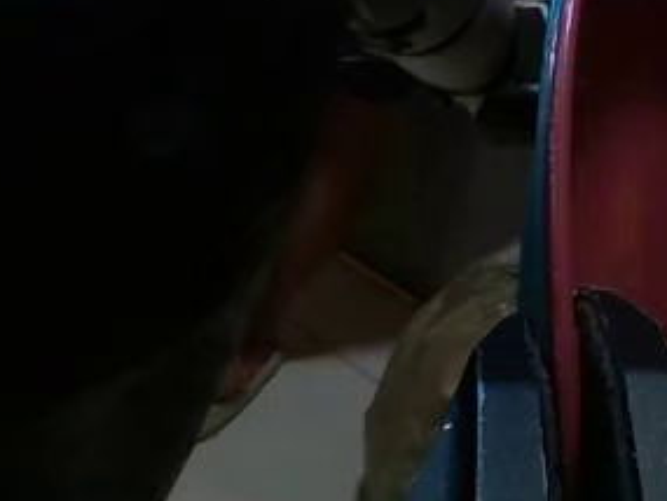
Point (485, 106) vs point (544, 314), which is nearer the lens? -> point (544, 314)
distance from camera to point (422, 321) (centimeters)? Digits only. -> 102.5
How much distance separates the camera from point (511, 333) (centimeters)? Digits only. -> 9.3
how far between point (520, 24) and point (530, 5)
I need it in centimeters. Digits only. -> 1.0
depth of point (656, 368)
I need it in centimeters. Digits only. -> 8.3
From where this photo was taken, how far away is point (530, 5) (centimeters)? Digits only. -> 39.9
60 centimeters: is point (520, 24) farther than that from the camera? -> No.
